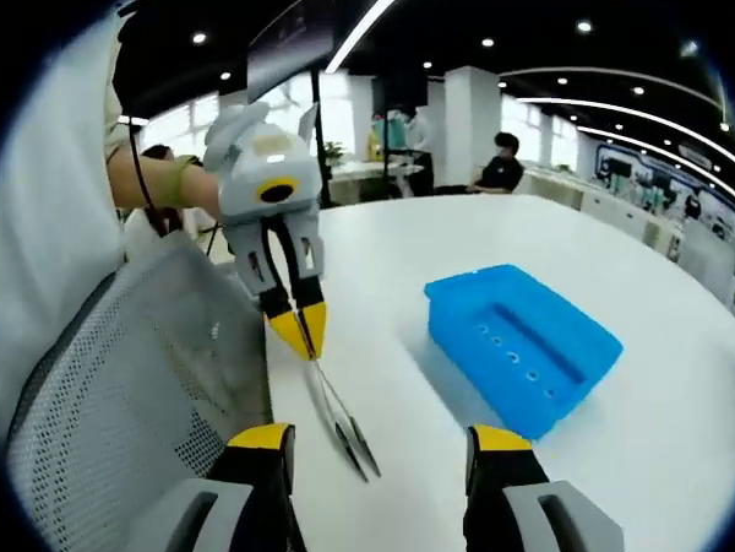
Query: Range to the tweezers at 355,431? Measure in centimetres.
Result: About 15.6 centimetres.
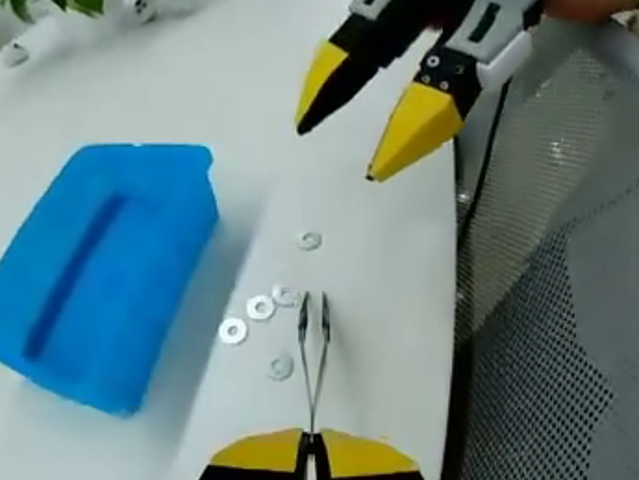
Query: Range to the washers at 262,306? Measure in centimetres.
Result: About 22.4 centimetres.
